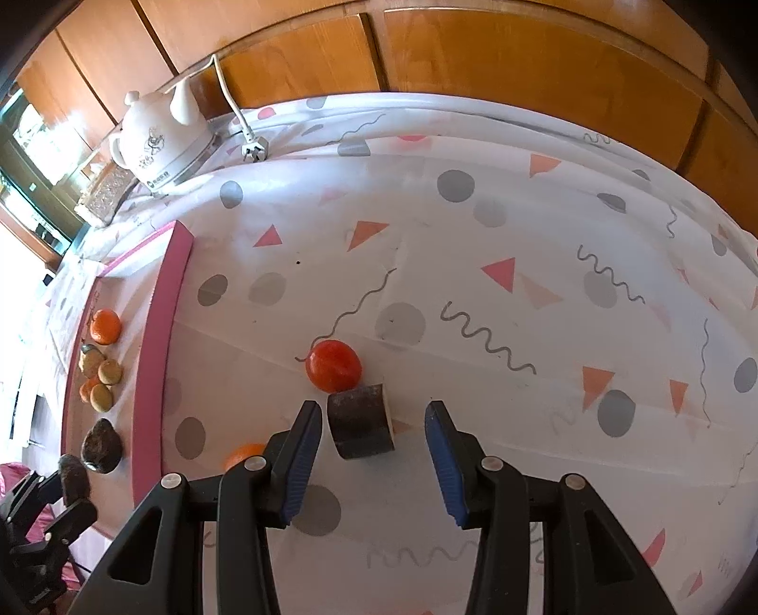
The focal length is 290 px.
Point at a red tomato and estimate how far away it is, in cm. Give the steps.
Pixel: (333, 365)
Endpoints: (306, 372), (359, 359)
Apparent size = √((359 - 306)² + (372 - 359)²) = 55 px
Real size ≈ 3.0 cm
Depth = focal length × real size / apparent size = 290 × 3.0 / 55 = 15.8 cm
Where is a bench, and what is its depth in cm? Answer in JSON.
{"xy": [521, 227], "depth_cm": 19.0}
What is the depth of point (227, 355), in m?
0.190
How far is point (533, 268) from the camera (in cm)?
17.6
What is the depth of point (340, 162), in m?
0.228
